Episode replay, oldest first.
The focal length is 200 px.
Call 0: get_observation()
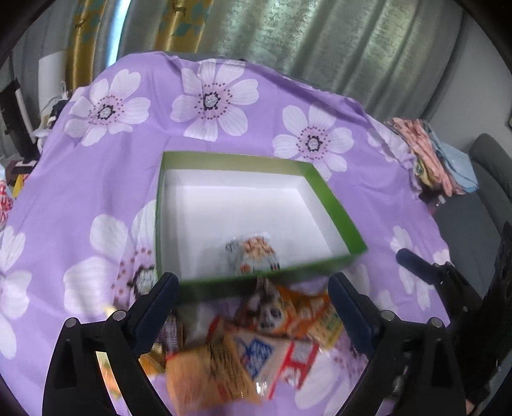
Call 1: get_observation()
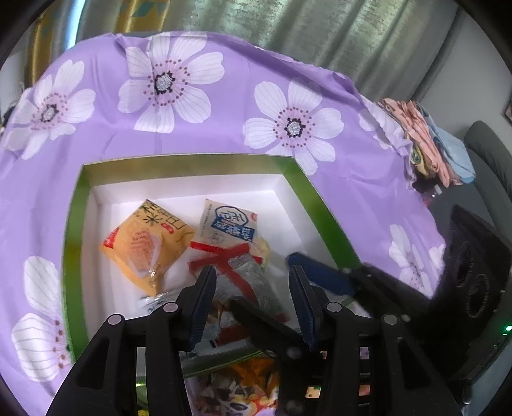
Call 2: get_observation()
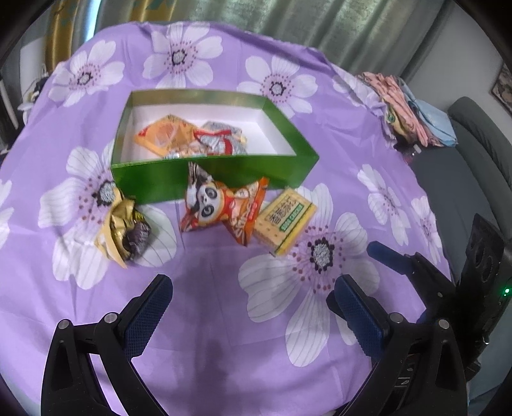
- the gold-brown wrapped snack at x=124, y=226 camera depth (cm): 15.0
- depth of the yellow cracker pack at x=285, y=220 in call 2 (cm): 25.0
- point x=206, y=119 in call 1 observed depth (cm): 36.5
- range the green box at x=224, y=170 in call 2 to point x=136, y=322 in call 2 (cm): 18.8
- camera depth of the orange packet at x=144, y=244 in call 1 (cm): 16.4
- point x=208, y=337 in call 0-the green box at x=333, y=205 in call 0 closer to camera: point x=208, y=337 in call 0
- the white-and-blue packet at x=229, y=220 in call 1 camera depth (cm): 22.4
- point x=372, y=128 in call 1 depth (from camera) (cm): 42.1
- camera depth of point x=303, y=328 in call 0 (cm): 19.8
